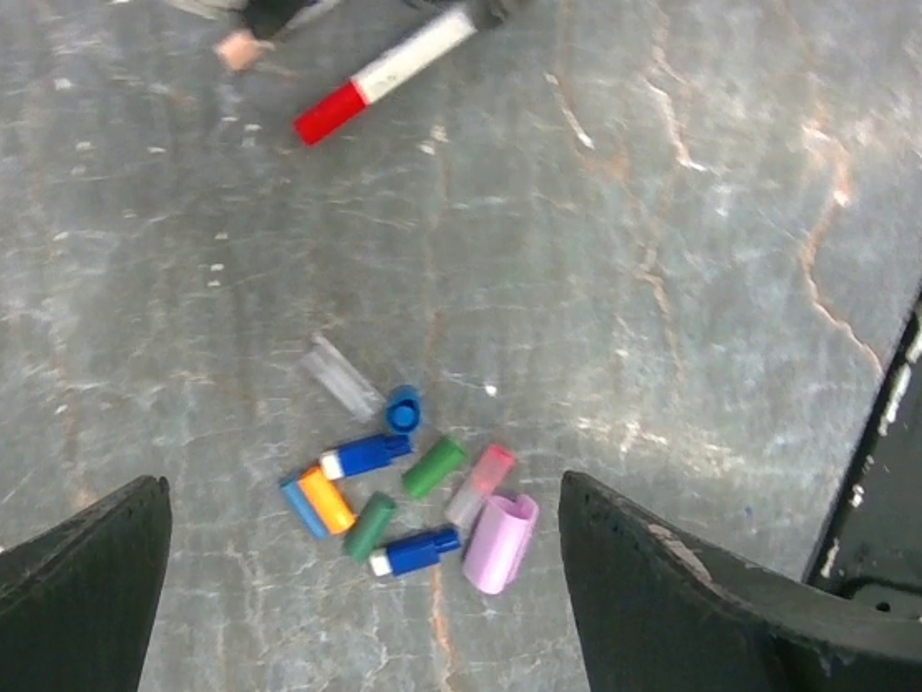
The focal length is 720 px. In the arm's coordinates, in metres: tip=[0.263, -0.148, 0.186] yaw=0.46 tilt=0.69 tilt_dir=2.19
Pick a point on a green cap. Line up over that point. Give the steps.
Green cap: at (445, 457)
Where the gripper would land: (415, 365)
Gap right in the image ≈ 0.015 m
Gap up in the image ≈ -0.040 m
Image right, in the arm's axes = (cos(yaw), sin(yaw)) = (cos(0.46), sin(0.46)) = (0.896, 0.444)
Image up, in the arm's axes = (-sin(yaw), cos(yaw)) = (-0.444, 0.896)
Move = gap right × image right + gap up × image up = 0.015 × (0.896, 0.444) + (-0.040) × (-0.444, 0.896) = (0.031, -0.029) m
Goal = tip + move = (0.263, -0.148) + (0.031, -0.029) = (0.294, -0.177) m
Distance to move = √(0.031² + (-0.029)²) = 0.042 m
Lined up already (within 0.02 m)? 0.042 ≥ 0.02, so no
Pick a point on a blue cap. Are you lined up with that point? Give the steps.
Blue cap: at (405, 410)
Where the gripper would land: (415, 365)
Gap right in the image ≈ -0.004 m
Gap up in the image ≈ -0.018 m
Image right, in the arm's axes = (cos(yaw), sin(yaw)) = (cos(0.46), sin(0.46)) = (0.896, 0.444)
Image up, in the arm's axes = (-sin(yaw), cos(yaw)) = (-0.444, 0.896)
Move = gap right × image right + gap up × image up = -0.004 × (0.896, 0.444) + (-0.018) × (-0.444, 0.896) = (0.004, -0.018) m
Goal = tip + move = (0.263, -0.148) + (0.004, -0.018) = (0.267, -0.166) m
Distance to move = √(0.004² + (-0.018)²) = 0.018 m
Lined up (within 0.02 m)? 0.018 < 0.02, so yes
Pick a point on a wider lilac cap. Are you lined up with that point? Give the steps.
Wider lilac cap: at (508, 513)
Where the gripper would land: (415, 365)
Gap right in the image ≈ 0.042 m
Gap up in the image ≈ -0.061 m
Image right, in the arm's axes = (cos(yaw), sin(yaw)) = (cos(0.46), sin(0.46)) = (0.896, 0.444)
Image up, in the arm's axes = (-sin(yaw), cos(yaw)) = (-0.444, 0.896)
Move = gap right × image right + gap up × image up = 0.042 × (0.896, 0.444) + (-0.061) × (-0.444, 0.896) = (0.065, -0.036) m
Goal = tip + move = (0.263, -0.148) + (0.065, -0.036) = (0.328, -0.184) m
Distance to move = √(0.065² + (-0.036)²) = 0.074 m
Lined up (within 0.02 m)? 0.074 ≥ 0.02, so no
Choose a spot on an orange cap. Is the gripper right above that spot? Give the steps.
Orange cap: at (327, 501)
Where the gripper would land: (415, 365)
Gap right in the image ≈ -0.038 m
Gap up in the image ≈ -0.061 m
Image right, in the arm's axes = (cos(yaw), sin(yaw)) = (cos(0.46), sin(0.46)) = (0.896, 0.444)
Image up, in the arm's axes = (-sin(yaw), cos(yaw)) = (-0.444, 0.896)
Move = gap right × image right + gap up × image up = -0.038 × (0.896, 0.444) + (-0.061) × (-0.444, 0.896) = (-0.007, -0.072) m
Goal = tip + move = (0.263, -0.148) + (-0.007, -0.072) = (0.256, -0.220) m
Distance to move = √((-0.007)² + (-0.072)²) = 0.072 m
Lined up (within 0.02 m)? 0.072 ≥ 0.02, so no
